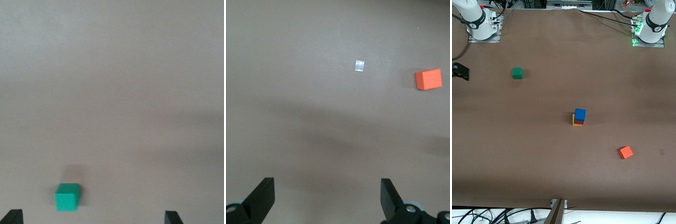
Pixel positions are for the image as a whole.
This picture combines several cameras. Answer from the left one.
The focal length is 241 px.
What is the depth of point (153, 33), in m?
0.500
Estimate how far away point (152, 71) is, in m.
0.523
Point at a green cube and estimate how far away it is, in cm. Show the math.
Pixel: (67, 198)
Edge pixels: (67, 183), (67, 211)
Apparent size = 211 - 183 = 28 px
Actual size ≈ 6.7 cm
Distance from the camera = focal length · actual size / apparent size = 241 · 6.7 / 28 = 57.7 cm
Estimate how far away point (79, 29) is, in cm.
50.5
